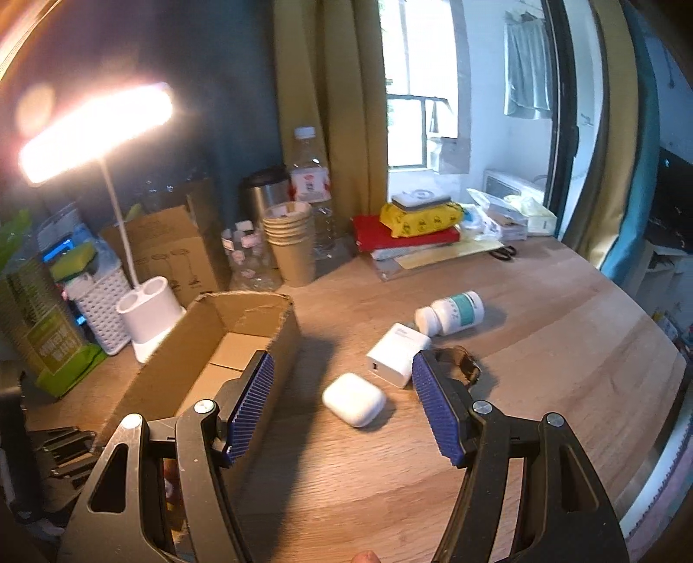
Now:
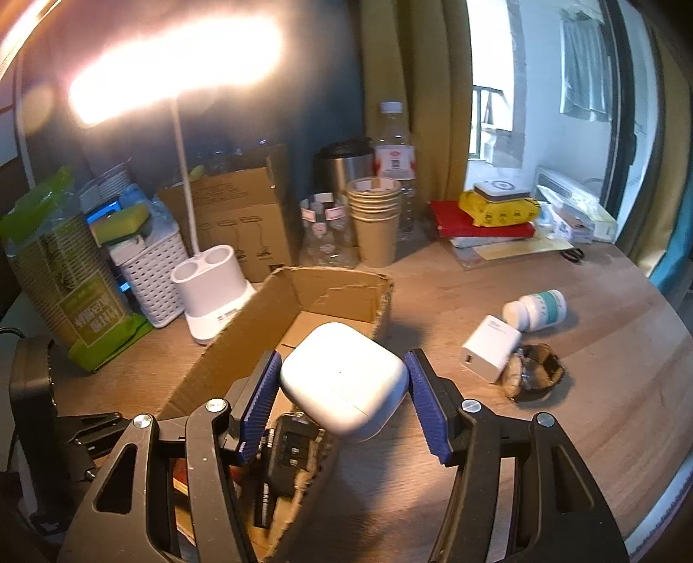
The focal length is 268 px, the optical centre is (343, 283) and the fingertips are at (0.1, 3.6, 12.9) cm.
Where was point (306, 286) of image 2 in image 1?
[228, 310]
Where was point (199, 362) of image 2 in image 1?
[135, 380]
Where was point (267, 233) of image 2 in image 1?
[194, 263]
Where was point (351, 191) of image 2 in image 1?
[265, 218]
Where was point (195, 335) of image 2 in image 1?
[140, 360]
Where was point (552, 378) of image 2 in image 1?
[469, 379]
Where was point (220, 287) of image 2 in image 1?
[158, 315]
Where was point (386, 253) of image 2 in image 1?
[303, 273]
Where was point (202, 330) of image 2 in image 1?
[145, 355]
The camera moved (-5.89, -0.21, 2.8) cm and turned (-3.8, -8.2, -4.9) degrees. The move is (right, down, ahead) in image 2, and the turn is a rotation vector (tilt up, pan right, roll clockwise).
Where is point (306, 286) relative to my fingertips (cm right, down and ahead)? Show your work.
Match in image 1: (228, 310)
Lens distortion: too large to triangulate
Depth by eye ≈ 30.2 cm
Right of the camera = (x − centre x) × depth ÷ focal length = (306 − 343) × 30.2 ÷ 268 = -4.2 cm
Down from the camera = (y − centre y) × depth ÷ focal length = (286 − 283) × 30.2 ÷ 268 = 0.3 cm
Offset = (right, down, depth) − fingertips = (-4.2, 0.3, 30.2) − (0.1, 3.6, 12.9) = (-4.3, -3.3, 17.3) cm
Between the fingers? no
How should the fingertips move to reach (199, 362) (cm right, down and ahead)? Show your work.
Match in image 1: (135, 380)
Lens distortion: too large to triangulate
Depth by eye ≈ 19.4 cm
Right of the camera ≈ -12.1 cm
Down from the camera ≈ 6.6 cm
Offset = (right, down, depth) − fingertips = (-12.1, 6.6, 19.4) − (0.1, 3.6, 12.9) = (-12.2, 3.0, 6.5) cm
Between the fingers? no
